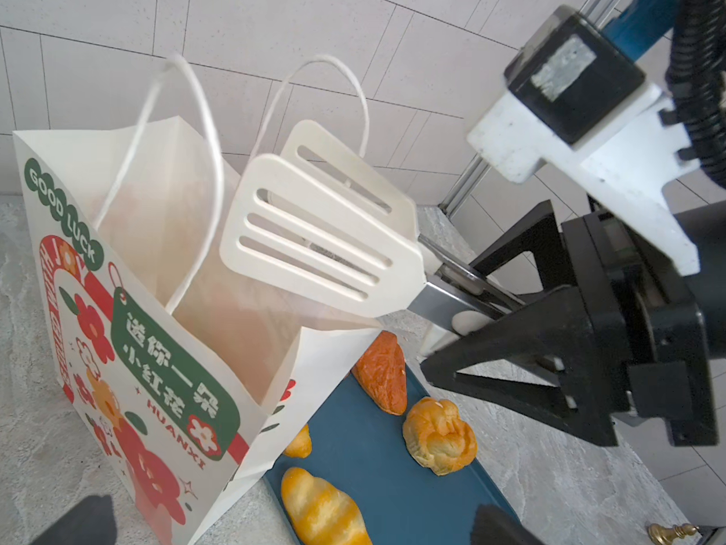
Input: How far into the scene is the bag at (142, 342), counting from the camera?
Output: 19.4 cm
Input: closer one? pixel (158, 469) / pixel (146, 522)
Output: Pixel (158, 469)
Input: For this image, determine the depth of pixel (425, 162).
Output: 90.8 cm
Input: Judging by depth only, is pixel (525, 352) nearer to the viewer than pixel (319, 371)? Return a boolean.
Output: True
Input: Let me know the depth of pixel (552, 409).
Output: 18.9 cm
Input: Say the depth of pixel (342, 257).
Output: 17.0 cm
